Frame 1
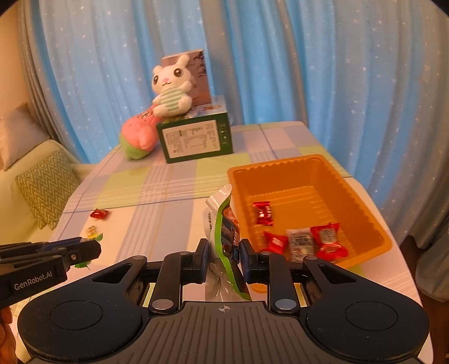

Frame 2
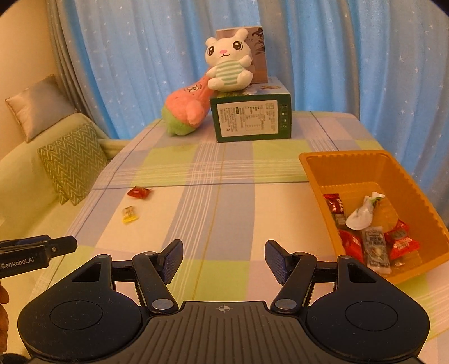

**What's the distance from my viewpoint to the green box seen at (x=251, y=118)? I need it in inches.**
20.0 inches.

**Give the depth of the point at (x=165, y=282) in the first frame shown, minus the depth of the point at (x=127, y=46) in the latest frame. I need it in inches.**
-29.9 inches.

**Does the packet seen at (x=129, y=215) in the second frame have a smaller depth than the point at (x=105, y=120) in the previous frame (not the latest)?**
Yes.

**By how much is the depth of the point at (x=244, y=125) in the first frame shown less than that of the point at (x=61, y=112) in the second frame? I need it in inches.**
10.5 inches.

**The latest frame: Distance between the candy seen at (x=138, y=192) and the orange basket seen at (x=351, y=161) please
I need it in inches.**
17.4 inches.

